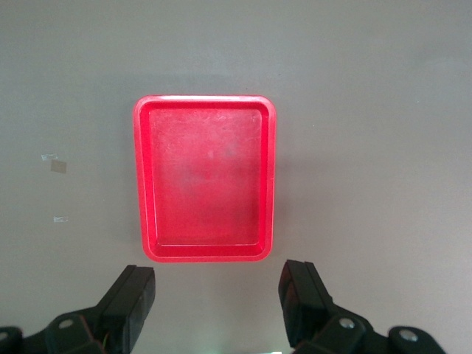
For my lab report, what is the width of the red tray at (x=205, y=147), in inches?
10 inches wide.

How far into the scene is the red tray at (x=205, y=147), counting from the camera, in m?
0.57 meters, roughly.

